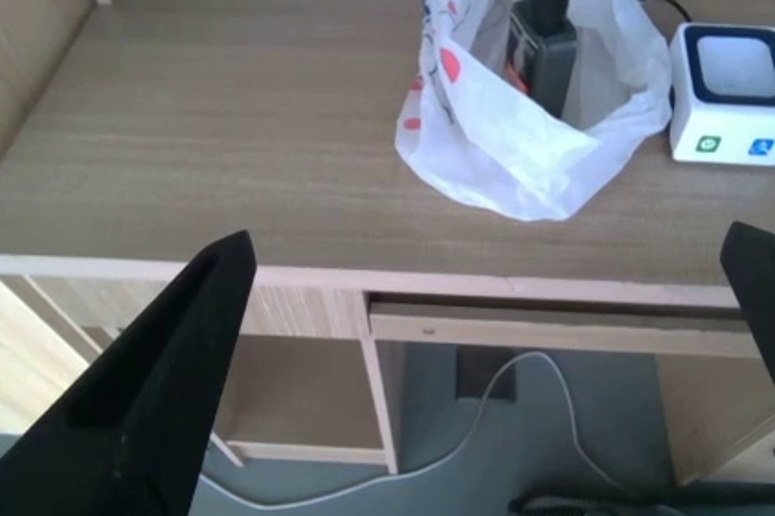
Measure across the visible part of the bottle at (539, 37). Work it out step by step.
Real size ≈ 5.7 cm
Edge pixels: (508, 34), (576, 42)
Size in the image = √((576 − 508)² + (42 − 34)²) = 68 px
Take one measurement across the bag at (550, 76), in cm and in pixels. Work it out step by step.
Real size ≈ 20.5 cm
Edge pixels: (417, 76), (669, 76)
Size in the image = 669 − 417 = 252 px
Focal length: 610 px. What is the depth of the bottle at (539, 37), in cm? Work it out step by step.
Depth = focal length × real size / size in the image = 610 × 5.7 / 68 = 51.1 cm
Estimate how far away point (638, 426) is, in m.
1.121
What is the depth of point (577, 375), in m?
1.179
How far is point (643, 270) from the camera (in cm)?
46.4
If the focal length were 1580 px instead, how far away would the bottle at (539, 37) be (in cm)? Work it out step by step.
Depth = focal length × real size / size in the image = 1580 × 5.7 / 68 = 132.4 cm
